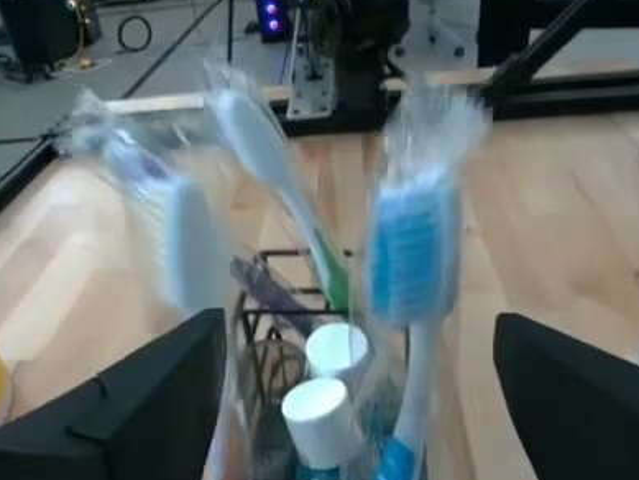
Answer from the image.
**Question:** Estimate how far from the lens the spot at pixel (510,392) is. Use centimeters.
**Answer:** Close to 9.9 cm.

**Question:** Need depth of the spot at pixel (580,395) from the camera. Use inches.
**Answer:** Approximately 3.1 in.

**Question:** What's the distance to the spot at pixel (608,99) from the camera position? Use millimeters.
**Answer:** About 585 mm from the camera.

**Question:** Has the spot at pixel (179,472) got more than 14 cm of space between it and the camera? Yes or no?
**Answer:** No

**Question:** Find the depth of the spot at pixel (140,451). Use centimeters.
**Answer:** Maybe 6.7 cm.

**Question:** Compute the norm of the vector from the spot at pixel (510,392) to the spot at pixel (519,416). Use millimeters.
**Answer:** 5 mm

